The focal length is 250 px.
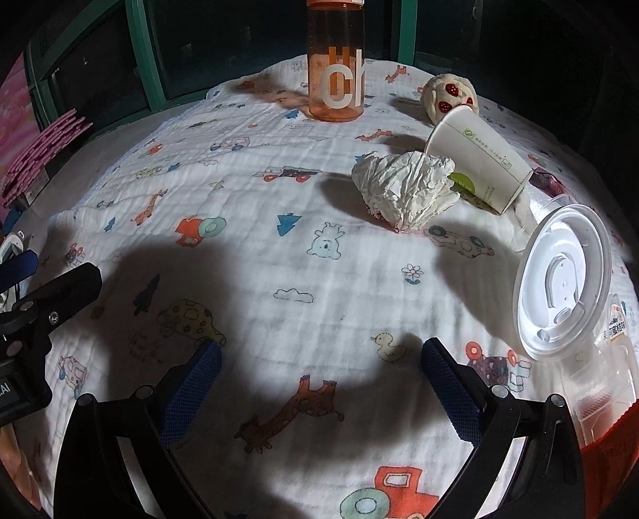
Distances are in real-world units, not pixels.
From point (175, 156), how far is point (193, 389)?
0.285 meters

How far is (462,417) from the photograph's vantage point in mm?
65

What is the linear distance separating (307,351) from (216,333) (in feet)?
0.162

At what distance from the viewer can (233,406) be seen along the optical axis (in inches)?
3.86

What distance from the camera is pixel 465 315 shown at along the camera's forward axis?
11.9 centimetres

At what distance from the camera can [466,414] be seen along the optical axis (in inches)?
2.44

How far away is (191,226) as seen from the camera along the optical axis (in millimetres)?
168

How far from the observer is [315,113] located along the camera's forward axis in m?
0.268

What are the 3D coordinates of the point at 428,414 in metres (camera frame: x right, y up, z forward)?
(0.051, -0.066, 0.092)

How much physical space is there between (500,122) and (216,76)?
2.108 feet

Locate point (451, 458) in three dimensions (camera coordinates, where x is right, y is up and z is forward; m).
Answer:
(0.062, -0.087, 0.077)

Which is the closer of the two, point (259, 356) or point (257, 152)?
point (259, 356)

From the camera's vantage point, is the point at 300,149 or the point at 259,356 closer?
the point at 259,356

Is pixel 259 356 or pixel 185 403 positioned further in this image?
pixel 259 356

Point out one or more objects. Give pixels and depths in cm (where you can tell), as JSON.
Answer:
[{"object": "printed blanket", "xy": [280, 256], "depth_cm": 14.7}, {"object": "orange bottle", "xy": [336, 80], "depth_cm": 21.9}, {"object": "tipped paper cup", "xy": [479, 160], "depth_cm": 14.7}, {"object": "clear lidded cup", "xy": [563, 284]}]

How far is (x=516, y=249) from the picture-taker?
0.146 meters

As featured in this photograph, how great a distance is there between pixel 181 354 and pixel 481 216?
9.11 inches

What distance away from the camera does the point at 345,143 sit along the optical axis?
0.226 m
